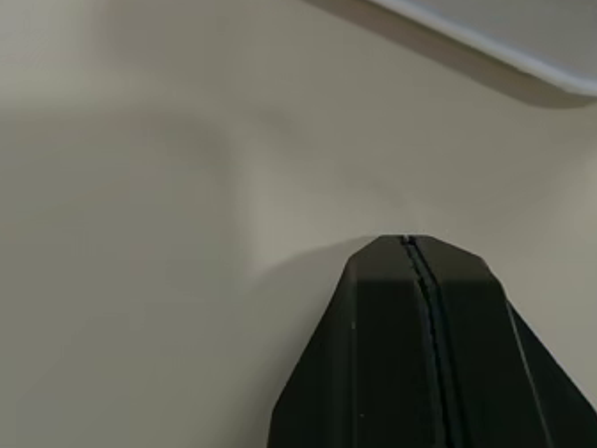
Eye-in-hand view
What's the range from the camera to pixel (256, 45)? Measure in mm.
109 millimetres.
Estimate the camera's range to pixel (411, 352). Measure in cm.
6.6 centimetres.
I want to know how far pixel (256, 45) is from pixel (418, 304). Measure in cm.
5.6 centimetres.
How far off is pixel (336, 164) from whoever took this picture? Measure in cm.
10.4 centimetres.
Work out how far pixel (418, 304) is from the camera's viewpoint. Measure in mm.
71 millimetres.
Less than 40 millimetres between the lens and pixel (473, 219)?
No.
